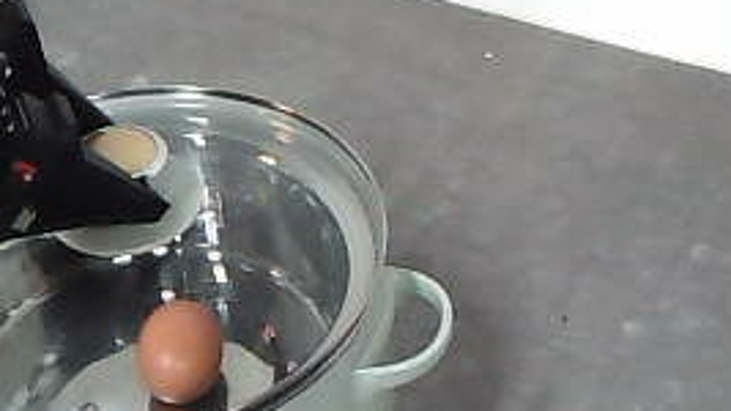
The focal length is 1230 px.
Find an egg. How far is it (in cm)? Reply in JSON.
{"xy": [182, 343], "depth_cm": 60.2}
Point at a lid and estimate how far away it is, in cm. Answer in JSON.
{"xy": [9, 338], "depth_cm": 64.1}
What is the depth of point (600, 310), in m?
0.730
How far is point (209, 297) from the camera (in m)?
0.662
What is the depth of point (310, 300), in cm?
63.2
